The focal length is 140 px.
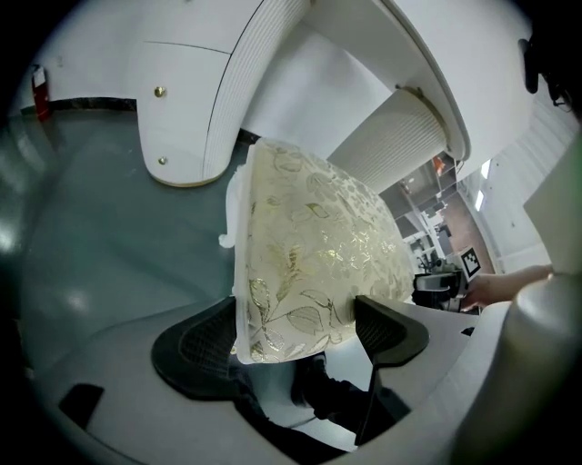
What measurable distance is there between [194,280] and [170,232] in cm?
15.4

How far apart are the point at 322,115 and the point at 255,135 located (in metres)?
0.421

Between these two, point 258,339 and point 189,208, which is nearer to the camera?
point 258,339

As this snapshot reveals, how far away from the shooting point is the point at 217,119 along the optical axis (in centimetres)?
32.5

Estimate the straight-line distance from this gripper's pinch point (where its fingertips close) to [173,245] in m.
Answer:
0.375

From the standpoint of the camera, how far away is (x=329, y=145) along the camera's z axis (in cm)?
81.8

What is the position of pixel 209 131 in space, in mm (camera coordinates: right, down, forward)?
(-271, -325, 343)

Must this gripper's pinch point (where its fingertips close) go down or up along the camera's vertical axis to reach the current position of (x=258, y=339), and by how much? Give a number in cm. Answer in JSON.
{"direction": "down", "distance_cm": 2.3}

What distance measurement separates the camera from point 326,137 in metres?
0.774

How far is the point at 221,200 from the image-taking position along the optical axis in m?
0.451

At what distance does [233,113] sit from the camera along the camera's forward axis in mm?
339

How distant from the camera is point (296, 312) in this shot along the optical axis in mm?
98

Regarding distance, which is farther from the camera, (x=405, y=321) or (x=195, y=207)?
(x=195, y=207)

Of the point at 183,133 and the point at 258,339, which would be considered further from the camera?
the point at 183,133

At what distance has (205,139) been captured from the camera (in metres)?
0.358

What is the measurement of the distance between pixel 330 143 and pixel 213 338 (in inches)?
40.56

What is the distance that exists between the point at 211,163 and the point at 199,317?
1.850ft

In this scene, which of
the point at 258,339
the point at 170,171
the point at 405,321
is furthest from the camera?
the point at 170,171

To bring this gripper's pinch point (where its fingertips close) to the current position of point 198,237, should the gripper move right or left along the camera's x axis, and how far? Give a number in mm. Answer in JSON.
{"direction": "left", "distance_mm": 278}

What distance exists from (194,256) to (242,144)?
2.335ft

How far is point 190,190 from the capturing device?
40.3 cm

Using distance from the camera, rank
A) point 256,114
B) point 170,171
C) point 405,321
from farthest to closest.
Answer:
point 256,114, point 170,171, point 405,321

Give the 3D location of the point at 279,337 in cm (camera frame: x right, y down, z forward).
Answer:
(-1.1, 8.0, 8.8)

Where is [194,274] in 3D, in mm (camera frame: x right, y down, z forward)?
(-249, 107, 291)

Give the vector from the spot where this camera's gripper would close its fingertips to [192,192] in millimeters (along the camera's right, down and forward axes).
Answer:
(-357, -188, 292)

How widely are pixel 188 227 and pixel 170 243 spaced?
0.070m

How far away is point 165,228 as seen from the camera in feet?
0.991
